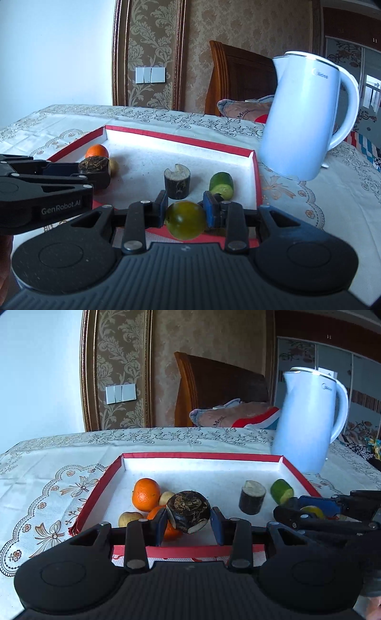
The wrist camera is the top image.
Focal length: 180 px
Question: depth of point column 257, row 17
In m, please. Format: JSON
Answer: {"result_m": 1.147}

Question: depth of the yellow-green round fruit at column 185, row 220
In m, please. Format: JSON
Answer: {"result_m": 0.112}

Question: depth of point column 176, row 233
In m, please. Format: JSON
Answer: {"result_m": 0.115}

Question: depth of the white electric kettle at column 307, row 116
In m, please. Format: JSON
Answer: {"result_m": 0.254}

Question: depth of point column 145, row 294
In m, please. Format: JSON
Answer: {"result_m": 0.034}

